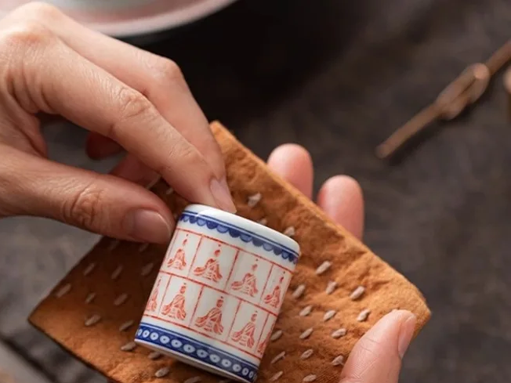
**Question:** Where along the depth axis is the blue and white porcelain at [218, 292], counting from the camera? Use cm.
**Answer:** 37.3 cm

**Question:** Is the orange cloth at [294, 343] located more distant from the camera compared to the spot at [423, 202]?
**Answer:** No

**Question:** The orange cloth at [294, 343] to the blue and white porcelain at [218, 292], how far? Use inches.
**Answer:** 1.7 in

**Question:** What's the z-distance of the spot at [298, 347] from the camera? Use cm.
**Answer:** 40.1 cm

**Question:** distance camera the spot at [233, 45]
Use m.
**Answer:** 0.548 m

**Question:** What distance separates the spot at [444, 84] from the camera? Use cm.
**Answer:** 52.4 cm

